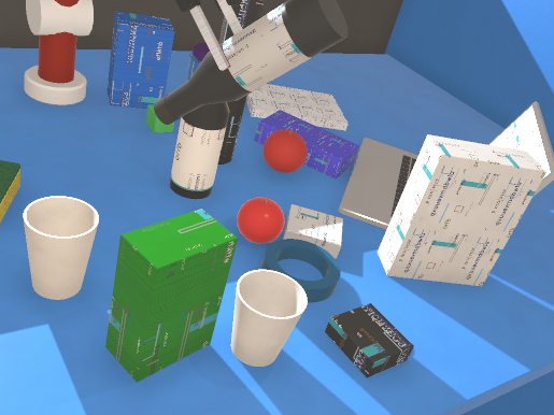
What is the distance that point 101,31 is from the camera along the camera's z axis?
54.26 inches

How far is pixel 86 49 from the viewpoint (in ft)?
4.468

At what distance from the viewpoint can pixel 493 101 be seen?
1.619 meters

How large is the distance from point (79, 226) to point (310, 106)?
2.398 ft

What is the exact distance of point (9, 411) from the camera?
59.1 centimetres

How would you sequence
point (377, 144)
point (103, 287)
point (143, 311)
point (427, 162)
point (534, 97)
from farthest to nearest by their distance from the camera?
point (534, 97), point (377, 144), point (427, 162), point (103, 287), point (143, 311)

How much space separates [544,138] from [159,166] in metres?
0.639

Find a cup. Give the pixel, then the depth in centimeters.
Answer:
(59, 254), 68.0 centimeters

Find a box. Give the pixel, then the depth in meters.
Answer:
[168, 291], 0.607 meters

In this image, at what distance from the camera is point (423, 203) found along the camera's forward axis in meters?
0.866

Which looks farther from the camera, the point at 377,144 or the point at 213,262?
the point at 377,144

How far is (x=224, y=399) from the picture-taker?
668 mm

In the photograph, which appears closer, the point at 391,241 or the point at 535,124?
the point at 391,241

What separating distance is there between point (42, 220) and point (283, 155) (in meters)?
0.463

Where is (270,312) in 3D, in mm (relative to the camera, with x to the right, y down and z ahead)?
(-8, 127, 748)

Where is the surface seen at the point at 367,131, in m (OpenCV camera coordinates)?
(0.197, -0.165, 1.369)

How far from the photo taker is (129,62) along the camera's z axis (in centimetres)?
113.6

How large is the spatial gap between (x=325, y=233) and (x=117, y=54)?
510 millimetres

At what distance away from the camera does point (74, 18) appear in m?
1.058
